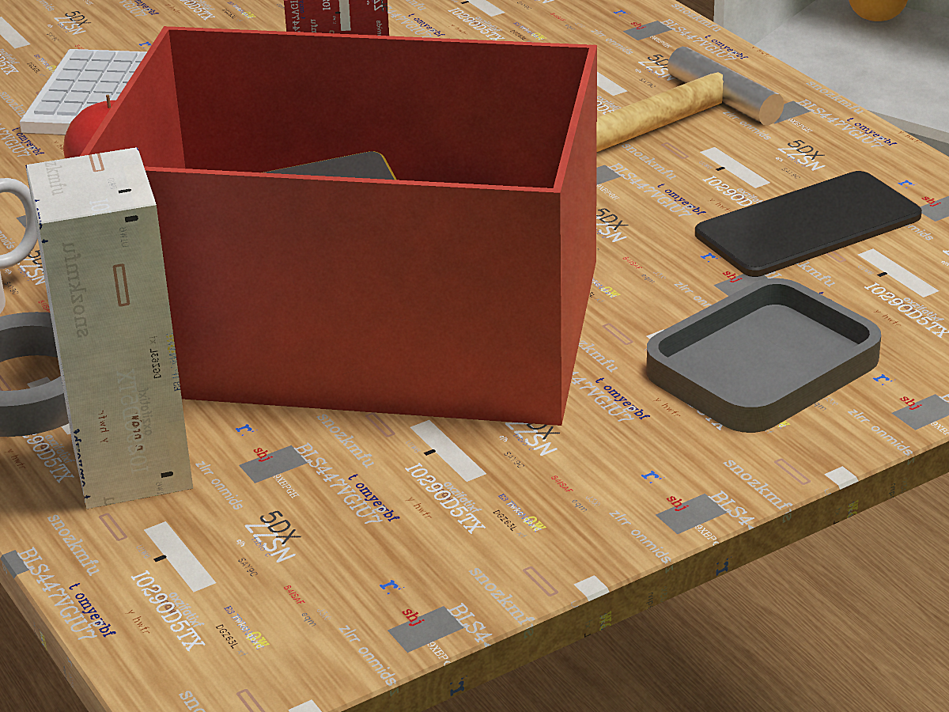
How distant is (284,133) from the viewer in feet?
4.832

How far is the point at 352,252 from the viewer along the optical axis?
4.218 ft

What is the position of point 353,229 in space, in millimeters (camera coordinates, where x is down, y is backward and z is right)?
(-77, -1276, -73)

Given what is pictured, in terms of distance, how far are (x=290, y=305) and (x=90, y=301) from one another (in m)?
0.156

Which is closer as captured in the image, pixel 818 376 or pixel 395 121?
pixel 818 376

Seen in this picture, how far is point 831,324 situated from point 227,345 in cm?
40.4

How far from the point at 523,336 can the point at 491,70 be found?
218 millimetres

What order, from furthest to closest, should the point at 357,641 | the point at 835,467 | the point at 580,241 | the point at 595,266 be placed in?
the point at 595,266 → the point at 580,241 → the point at 835,467 → the point at 357,641

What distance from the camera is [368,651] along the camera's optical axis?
116.3 cm

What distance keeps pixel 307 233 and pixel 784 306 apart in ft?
1.157

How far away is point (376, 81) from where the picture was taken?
1.438 meters

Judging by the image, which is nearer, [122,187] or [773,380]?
[122,187]

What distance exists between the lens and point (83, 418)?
4.067 feet

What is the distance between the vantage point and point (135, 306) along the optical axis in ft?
3.966

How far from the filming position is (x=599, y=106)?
1.695 metres

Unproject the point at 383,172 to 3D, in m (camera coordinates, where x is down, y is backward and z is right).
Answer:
(-0.122, -1.397, -0.060)

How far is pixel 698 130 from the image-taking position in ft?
5.432
